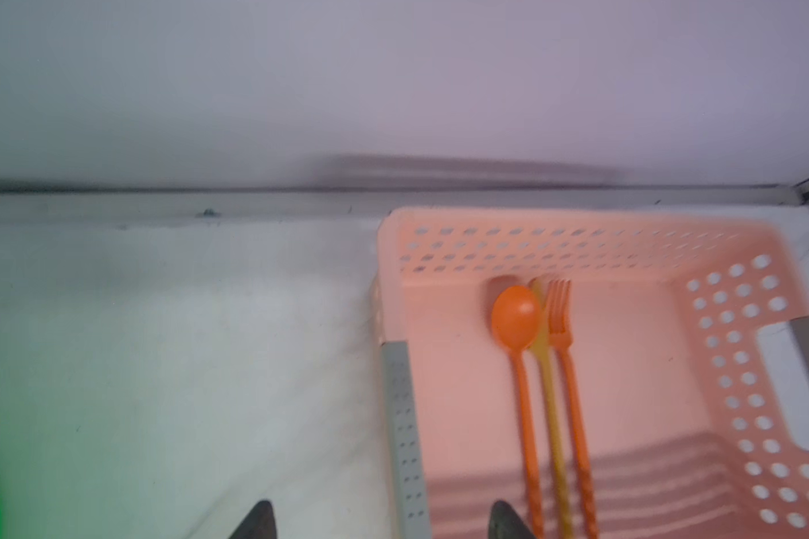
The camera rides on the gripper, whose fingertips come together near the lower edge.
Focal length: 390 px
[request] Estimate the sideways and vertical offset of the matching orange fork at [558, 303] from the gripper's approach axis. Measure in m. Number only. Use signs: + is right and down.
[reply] [0.134, 0.043]
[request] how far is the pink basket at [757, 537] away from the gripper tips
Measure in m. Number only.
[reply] 0.337
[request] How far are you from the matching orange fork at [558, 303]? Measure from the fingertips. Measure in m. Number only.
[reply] 0.243
